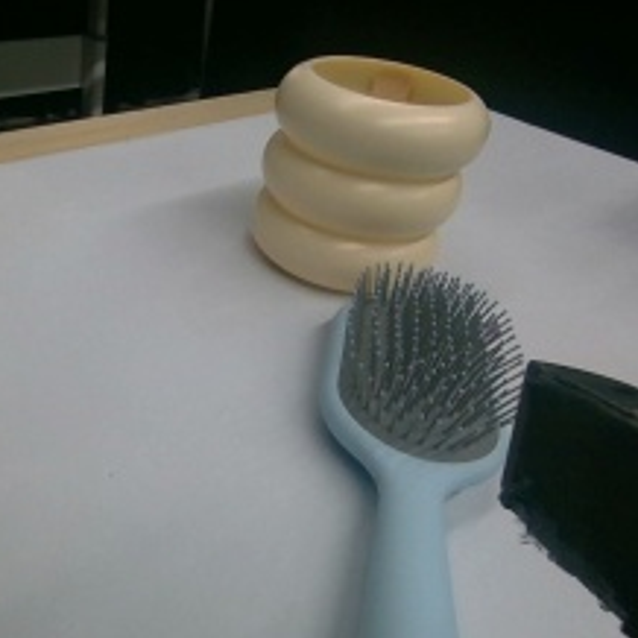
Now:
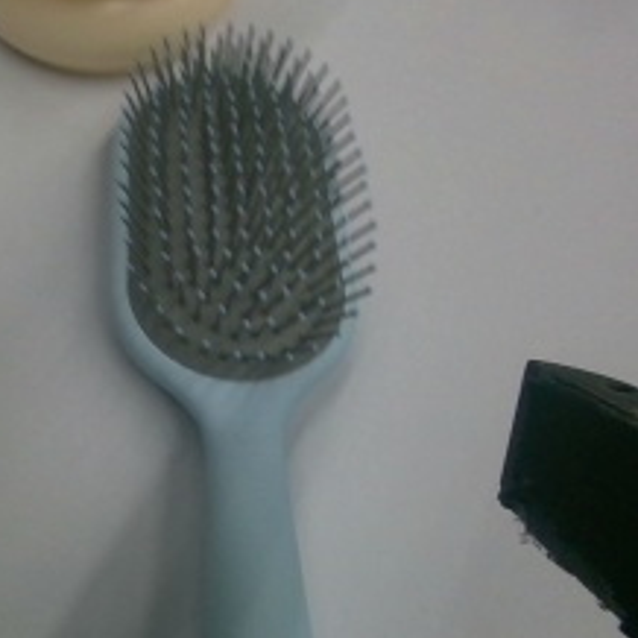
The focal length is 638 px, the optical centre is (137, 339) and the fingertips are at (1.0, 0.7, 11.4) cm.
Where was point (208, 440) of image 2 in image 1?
[382, 491]
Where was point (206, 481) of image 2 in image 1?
[375, 525]
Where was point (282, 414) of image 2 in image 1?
[443, 488]
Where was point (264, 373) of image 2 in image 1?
[433, 457]
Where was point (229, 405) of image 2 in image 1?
[403, 467]
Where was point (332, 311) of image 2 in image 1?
[489, 432]
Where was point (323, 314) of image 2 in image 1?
[481, 430]
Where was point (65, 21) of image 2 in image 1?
[313, 248]
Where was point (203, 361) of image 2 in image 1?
[387, 436]
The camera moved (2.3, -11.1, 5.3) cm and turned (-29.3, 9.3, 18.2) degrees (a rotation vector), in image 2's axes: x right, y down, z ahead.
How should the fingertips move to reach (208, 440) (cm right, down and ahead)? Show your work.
Same point in image 1: (382, 491)
Lens distortion: small
With the camera's turn undone = (382, 491) rotated by (29.3, -9.3, -18.2) degrees = (258, 94)
Disparity in y = 94 - 440 = -346 px
Pixels from centre = 94 - 339 = -245 px
Depth = (focal length * move down - pixels from centre * move ahead) / disparity = (638 * (-11.1) - (-245) * 5.3) / (-346) = (-7081.8 - (-1298.5)) / (-346) = -5783.3 / (-346) = 16.7 cm
Right of the camera = (x - centre x) * depth / focal length = (208 - 137) * 16.7 / 638 = 1.9 cm
Down from the camera = (y - centre y) * depth / focal length = (440 - 339) * 16.7 / 638 = 2.6 cm
Offset = (right, down, depth) - fingertips = (1.9, 2.6, 16.7) - (1.0, 0.7, 11.4) = (0.9, 1.9, 5.3) cm
If I closed now, would that point be between the fingertips? no
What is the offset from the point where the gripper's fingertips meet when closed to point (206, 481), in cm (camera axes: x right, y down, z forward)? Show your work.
Same point in image 1: (375, 525)
Lens distortion: small
With the camera's turn undone = (375, 525) rotated by (29.3, -9.3, -18.2) degrees = (257, 130)
Disparity in y = 130 - 481 = -351 px
Pixels from centre = 130 - 339 = -209 px
Depth = (focal length * move down - pixels from centre * move ahead) / disparity = (638 * (-11.1) - (-209) * 5.3) / (-351) = (-7081.8 - (-1107.7)) / (-351) = -5974.1 / (-351) = 17.0 cm
Right of the camera = (x - centre x) * depth / focal length = (206 - 137) * 17.0 / 638 = 1.8 cm
Down from the camera = (y - centre y) * depth / focal length = (481 - 339) * 17.0 / 638 = 3.8 cm
Offset = (right, down, depth) - fingertips = (1.8, 3.8, 17.0) - (1.0, 0.7, 11.4) = (0.8, 3.1, 5.6) cm
If I closed now, would that point be between the fingertips? no
